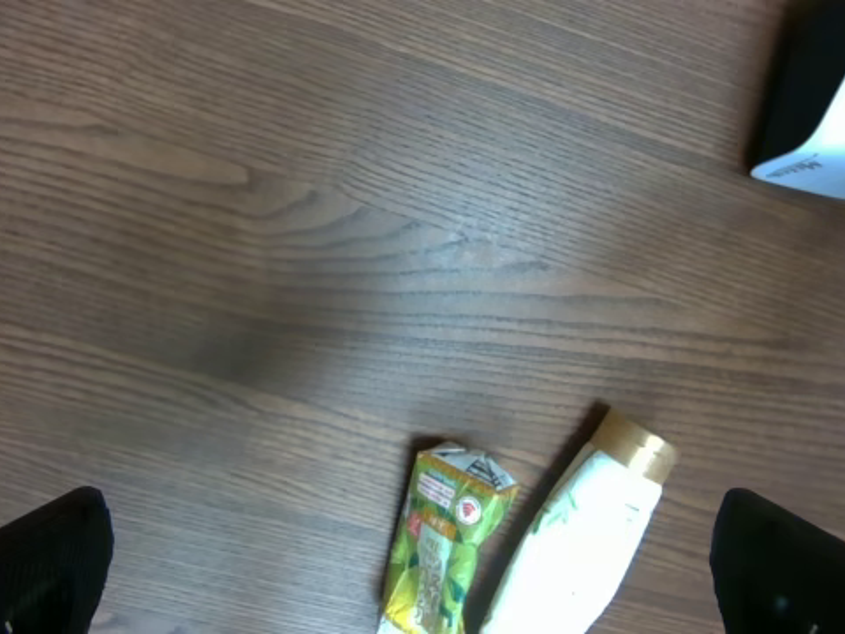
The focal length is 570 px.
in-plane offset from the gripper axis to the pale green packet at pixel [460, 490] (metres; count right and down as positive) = [+0.032, +0.151]
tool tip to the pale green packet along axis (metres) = 0.170
